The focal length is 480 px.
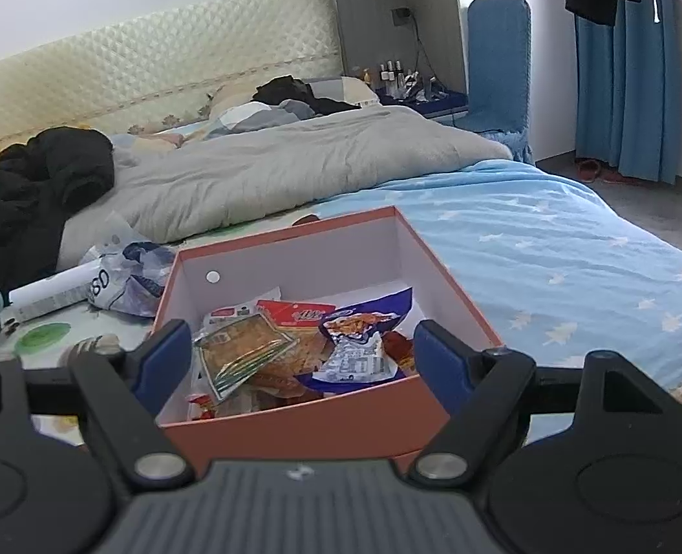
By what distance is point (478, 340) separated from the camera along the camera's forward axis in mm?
404

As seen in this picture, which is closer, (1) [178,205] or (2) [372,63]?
(1) [178,205]

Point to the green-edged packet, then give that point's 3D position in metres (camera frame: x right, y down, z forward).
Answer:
[240, 351], at (-0.103, 0.079, 0.491)

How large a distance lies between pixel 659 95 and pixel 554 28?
597 mm

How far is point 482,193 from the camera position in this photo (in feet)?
2.909

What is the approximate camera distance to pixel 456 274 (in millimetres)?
669

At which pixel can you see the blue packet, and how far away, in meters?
[357,331], 0.496 meters

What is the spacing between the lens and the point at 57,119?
1752 millimetres

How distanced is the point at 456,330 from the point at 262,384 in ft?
0.648

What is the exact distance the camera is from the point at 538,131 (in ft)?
6.998

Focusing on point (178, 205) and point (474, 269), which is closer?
point (474, 269)

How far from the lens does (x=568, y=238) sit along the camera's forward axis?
27.61 inches

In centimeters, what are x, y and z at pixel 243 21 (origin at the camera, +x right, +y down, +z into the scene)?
(-41.8, -110.8, 185.0)

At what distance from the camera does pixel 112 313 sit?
0.699m

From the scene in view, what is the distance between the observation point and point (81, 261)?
0.800 metres

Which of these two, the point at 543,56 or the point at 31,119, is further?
the point at 543,56

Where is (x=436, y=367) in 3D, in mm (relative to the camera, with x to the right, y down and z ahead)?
(24, 23, 116)

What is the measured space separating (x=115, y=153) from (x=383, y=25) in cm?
152.8

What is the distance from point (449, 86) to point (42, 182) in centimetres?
171.5
